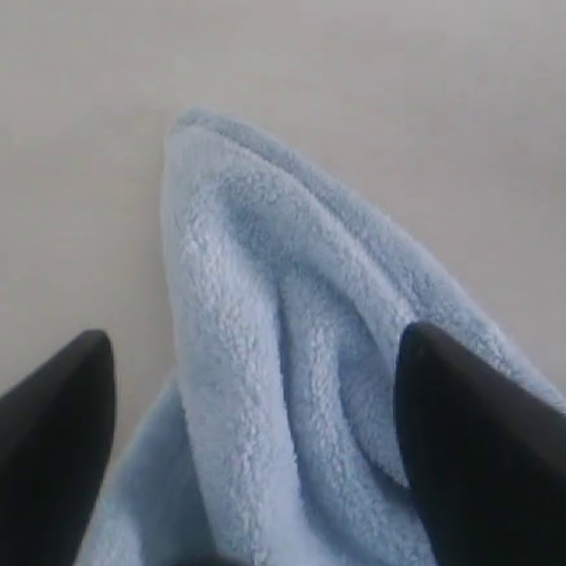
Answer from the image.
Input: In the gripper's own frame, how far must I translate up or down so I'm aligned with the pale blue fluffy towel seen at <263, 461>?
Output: The up/down move of the end effector in its own frame that lines it up with the pale blue fluffy towel seen at <263, 461> is 6.8 centimetres down.
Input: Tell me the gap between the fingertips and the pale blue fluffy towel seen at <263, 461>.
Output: Around 9.3 centimetres to the pale blue fluffy towel seen at <263, 461>.
